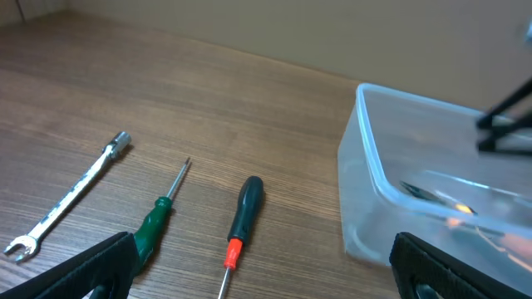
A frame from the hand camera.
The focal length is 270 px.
how far do I still have to push forward to be even with the slim steel wrench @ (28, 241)
Report lengths in meters. Answer in JSON.
Answer:
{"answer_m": 0.082}
Whether the green-handled screwdriver @ (148, 232) is to the gripper's right. Answer in JSON.
Answer:
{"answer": false}
Give the along-axis distance from the fingertip plane to the black-handled screwdriver @ (252, 191). Report lengths in meters. Answer in JSON.
Answer:
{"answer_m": 0.153}
Is the arm lined up on the black-handled screwdriver @ (252, 191), give or take 0.05 m? Answer in JSON.
Answer:
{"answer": false}
